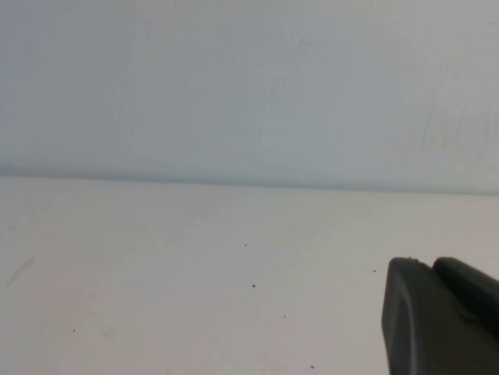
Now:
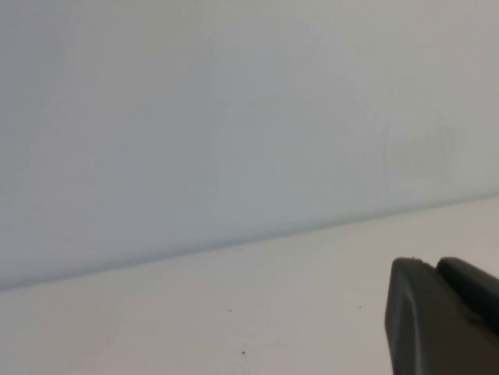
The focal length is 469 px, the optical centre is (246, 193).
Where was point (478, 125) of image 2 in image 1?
out of view
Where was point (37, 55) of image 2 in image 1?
out of view
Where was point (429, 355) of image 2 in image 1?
on the gripper
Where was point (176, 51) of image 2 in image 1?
out of view
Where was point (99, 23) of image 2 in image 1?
out of view
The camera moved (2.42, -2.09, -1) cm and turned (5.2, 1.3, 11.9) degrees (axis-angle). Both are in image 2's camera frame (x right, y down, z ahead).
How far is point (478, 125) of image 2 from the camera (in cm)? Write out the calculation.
In image 1: out of view, so can't triangulate
Estimated depth ≈ 72.4 cm
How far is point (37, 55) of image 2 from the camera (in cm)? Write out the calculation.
In image 1: out of view, so can't triangulate
Estimated depth ≈ 57.5 cm
